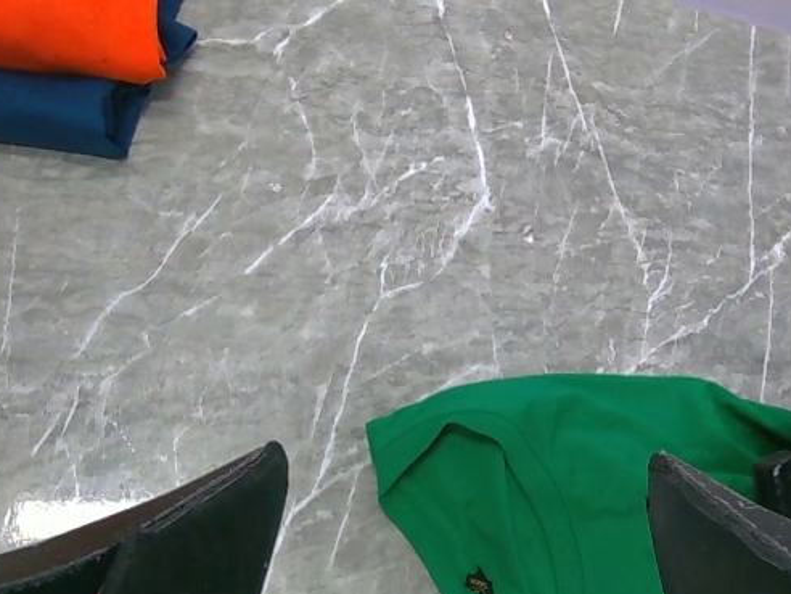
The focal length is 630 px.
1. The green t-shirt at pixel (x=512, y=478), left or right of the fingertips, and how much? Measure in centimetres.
right 1.7
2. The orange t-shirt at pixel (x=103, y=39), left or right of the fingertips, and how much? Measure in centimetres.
left 21.6
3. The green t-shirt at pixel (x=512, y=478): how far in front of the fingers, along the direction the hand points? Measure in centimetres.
11.4
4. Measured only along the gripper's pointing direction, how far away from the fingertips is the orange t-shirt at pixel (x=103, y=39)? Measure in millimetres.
292
